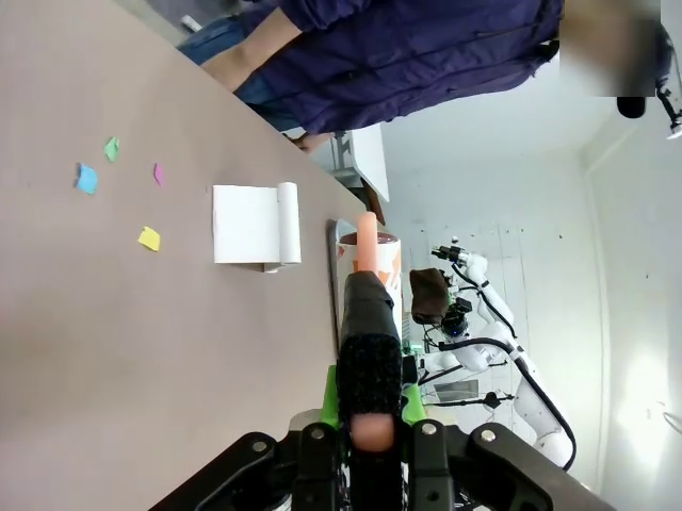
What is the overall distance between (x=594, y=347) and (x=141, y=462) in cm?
398.3

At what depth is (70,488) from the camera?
0.214 metres

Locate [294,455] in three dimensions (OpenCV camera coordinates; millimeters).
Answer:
(-13, 52, 95)

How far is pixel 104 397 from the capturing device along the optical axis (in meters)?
0.275

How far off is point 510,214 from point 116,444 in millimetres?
3909

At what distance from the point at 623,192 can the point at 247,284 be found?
3380 millimetres

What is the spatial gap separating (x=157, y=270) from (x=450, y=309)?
0.937 meters

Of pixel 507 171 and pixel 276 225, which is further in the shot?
pixel 507 171

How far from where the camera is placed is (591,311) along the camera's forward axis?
3.231m

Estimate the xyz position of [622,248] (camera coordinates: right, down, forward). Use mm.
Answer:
(2477, -115, 2781)

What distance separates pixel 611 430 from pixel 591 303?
4.272 feet

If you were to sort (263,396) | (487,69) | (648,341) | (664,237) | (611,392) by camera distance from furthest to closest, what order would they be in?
(611,392) > (648,341) > (664,237) > (487,69) > (263,396)

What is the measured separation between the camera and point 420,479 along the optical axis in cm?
8.1

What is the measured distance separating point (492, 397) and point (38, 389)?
8.576 ft

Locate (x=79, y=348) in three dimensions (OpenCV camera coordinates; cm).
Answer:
(-21.3, 7.1, 26.0)

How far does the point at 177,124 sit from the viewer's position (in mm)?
409

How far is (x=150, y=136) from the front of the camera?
365mm

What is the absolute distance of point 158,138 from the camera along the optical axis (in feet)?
1.236

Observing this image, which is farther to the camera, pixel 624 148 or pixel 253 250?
pixel 624 148

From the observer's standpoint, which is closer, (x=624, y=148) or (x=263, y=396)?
(x=263, y=396)

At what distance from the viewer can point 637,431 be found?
93.43 inches

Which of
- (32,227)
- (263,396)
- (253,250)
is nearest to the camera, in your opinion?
(32,227)

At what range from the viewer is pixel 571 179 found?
341.5cm
